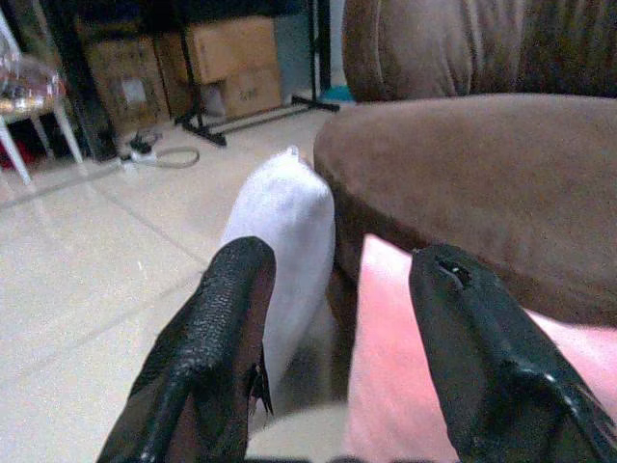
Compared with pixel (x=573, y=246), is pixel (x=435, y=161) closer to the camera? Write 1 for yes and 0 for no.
0
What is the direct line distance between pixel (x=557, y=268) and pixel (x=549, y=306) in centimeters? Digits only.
3.3
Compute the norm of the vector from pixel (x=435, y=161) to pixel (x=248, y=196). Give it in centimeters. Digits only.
25.8
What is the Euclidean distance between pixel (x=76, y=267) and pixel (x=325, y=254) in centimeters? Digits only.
78.4
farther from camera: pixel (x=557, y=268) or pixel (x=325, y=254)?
pixel (x=325, y=254)
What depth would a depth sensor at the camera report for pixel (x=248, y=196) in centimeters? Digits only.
55.2
